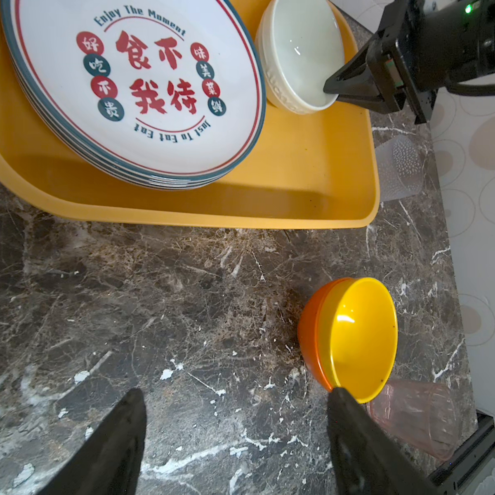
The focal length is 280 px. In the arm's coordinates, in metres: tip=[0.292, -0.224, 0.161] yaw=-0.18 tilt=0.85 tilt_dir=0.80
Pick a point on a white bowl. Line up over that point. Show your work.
White bowl: at (298, 35)
Where the gripper would land: (127, 353)
Gap right in the picture ≈ 0.151 m
Gap up in the picture ≈ 0.319 m
Picture right, in the arm's axes = (cos(yaw), sin(yaw)) = (cos(-0.18), sin(-0.18)) = (0.984, -0.179)
Picture up, in the arm's axes = (-sin(yaw), cos(yaw)) = (0.179, 0.984)
Move = gap right · picture right + gap up · picture up = 0.151 · (0.984, -0.179) + 0.319 · (0.179, 0.984) = (0.206, 0.287) m
Goal = tip + move = (0.292, -0.224) + (0.206, 0.287) = (0.498, 0.063) m
Length of the move = √(0.206² + 0.287²) = 0.353 m
Lined up to begin with (within 0.02 m)? 0.353 ≥ 0.02, so no
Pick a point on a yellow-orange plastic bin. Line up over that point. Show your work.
Yellow-orange plastic bin: at (306, 182)
Where the gripper would land: (127, 353)
Gap right in the picture ≈ 0.205 m
Gap up in the picture ≈ 0.180 m
Picture right, in the arm's axes = (cos(yaw), sin(yaw)) = (cos(-0.18), sin(-0.18)) = (0.984, -0.179)
Picture up, in the arm's axes = (-sin(yaw), cos(yaw)) = (0.179, 0.984)
Move = gap right · picture right + gap up · picture up = 0.205 · (0.984, -0.179) + 0.180 · (0.179, 0.984) = (0.234, 0.140) m
Goal = tip + move = (0.292, -0.224) + (0.234, 0.140) = (0.526, -0.084) m
Length of the move = √(0.234² + 0.140²) = 0.273 m
Lined up to begin with (within 0.02 m)? 0.273 ≥ 0.02, so no
